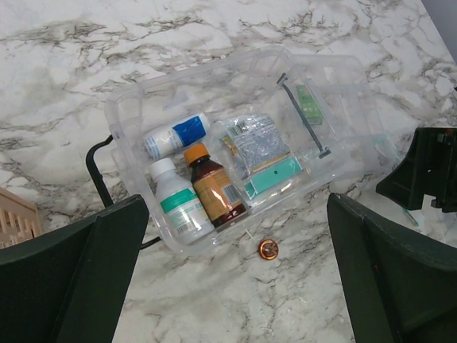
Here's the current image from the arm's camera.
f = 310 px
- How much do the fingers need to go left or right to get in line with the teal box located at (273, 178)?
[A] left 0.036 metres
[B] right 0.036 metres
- B
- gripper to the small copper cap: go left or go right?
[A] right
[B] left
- A
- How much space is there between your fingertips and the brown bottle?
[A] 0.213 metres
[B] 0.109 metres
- A
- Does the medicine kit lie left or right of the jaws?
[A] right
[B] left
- B
